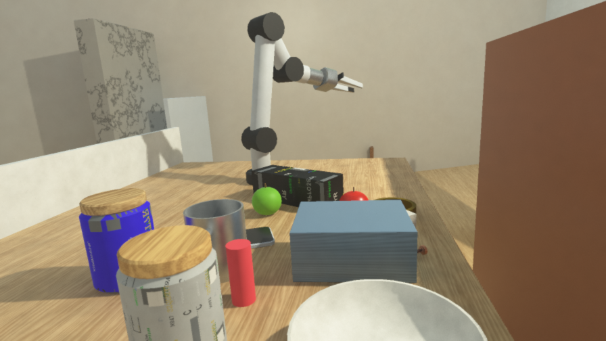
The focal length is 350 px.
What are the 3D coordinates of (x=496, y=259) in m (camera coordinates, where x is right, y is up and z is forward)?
(0.599, -0.275, 1.076)

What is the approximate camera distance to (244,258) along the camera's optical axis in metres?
0.419

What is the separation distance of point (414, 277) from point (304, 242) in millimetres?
151

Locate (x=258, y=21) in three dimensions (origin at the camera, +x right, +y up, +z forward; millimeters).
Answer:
(-120, 397, 932)

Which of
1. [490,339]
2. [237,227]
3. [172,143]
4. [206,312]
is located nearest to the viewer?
[206,312]

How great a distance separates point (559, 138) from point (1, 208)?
114.8 cm

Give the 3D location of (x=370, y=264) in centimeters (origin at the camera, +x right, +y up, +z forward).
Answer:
(8.9, -12.5, 46.2)

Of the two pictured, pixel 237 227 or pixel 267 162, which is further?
pixel 267 162

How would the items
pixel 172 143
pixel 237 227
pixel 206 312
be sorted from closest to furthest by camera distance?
pixel 206 312 < pixel 237 227 < pixel 172 143

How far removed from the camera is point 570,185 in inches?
26.96

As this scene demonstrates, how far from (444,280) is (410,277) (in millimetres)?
47

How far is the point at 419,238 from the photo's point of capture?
1.948ft

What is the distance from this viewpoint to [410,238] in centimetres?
44.8

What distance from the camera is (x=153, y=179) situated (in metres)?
1.134

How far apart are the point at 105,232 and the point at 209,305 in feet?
0.789

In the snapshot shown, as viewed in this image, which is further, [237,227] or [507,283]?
[507,283]

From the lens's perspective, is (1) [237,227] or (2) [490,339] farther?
(1) [237,227]

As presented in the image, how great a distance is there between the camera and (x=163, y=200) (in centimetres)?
89.7

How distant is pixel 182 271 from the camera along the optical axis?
273mm

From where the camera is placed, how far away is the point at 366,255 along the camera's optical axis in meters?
0.460

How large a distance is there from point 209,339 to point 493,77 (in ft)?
3.666

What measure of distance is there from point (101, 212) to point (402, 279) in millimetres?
403

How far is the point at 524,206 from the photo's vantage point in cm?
88.3
